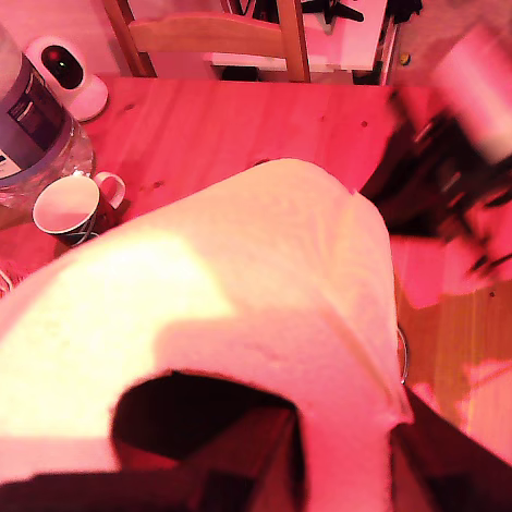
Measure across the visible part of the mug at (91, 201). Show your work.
Physical span ≈ 11.5 cm
Endpoints: (36, 225), (125, 188)
Span in pixels = √((125 - 36)² + (225 - 188)²) = 96 px
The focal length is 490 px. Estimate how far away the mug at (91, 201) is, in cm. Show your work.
Distance = focal length × physical span / span in pixels = 490 × 11.5 / 96 = 58.7 cm
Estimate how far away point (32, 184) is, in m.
0.634
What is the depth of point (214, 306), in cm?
9.0
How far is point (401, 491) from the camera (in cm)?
9.3
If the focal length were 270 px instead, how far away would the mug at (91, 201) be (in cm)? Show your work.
Distance = focal length × physical span / span in pixels = 270 × 11.5 / 96 = 32.3 cm
